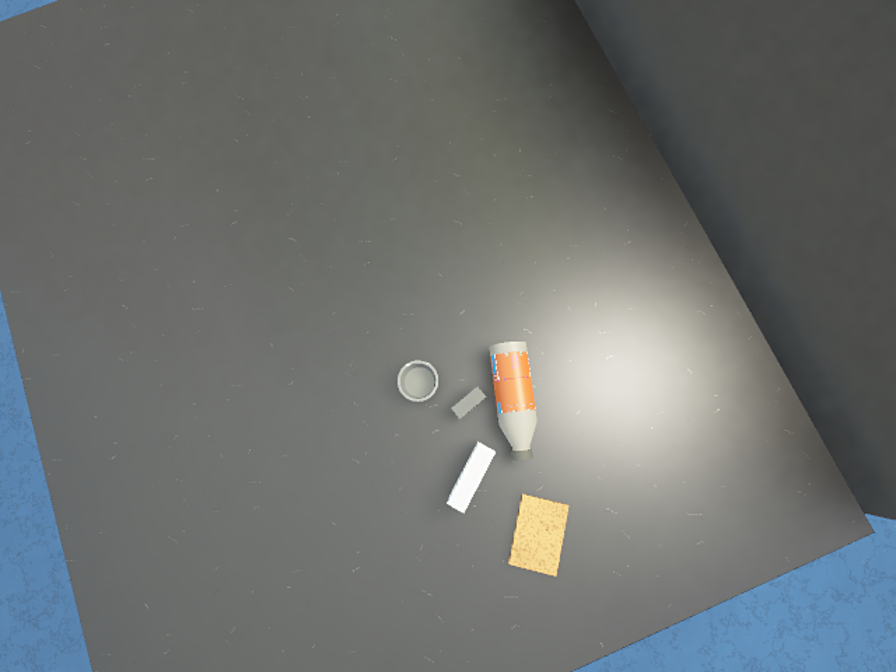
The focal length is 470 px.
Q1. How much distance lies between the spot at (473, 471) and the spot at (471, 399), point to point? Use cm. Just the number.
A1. 10

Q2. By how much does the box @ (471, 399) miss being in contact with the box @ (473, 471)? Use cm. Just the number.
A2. 4

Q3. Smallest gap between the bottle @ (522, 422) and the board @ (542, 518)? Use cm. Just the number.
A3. 5

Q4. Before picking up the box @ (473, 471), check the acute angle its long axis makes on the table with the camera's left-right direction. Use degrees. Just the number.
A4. 61

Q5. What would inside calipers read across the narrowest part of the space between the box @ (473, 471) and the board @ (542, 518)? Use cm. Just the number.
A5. 7

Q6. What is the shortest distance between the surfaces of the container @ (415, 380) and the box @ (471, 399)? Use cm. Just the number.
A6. 3

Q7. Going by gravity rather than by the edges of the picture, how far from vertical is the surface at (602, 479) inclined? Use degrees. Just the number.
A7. 90

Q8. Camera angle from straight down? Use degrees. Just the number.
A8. 11

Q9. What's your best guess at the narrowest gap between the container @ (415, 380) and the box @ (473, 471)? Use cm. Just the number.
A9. 10

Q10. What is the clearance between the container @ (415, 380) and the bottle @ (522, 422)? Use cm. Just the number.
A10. 8

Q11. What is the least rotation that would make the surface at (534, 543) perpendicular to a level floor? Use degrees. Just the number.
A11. 90

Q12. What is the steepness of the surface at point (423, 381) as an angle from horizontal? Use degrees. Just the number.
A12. 0

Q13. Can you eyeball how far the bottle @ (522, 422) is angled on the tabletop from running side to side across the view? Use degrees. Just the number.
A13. 84

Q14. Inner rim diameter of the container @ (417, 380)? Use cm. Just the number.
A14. 5

